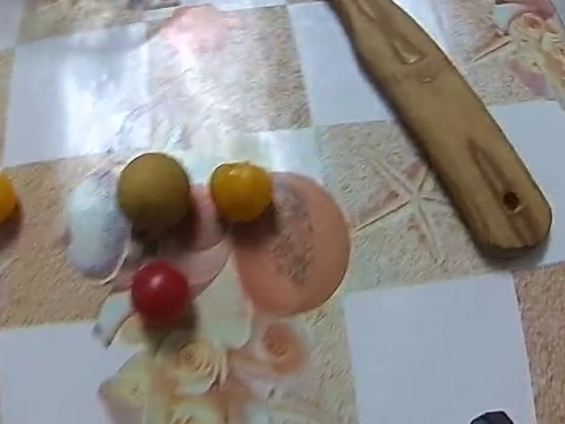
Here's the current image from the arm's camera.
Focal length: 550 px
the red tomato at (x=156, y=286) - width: 0.019 m
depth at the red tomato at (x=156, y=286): 0.173 m
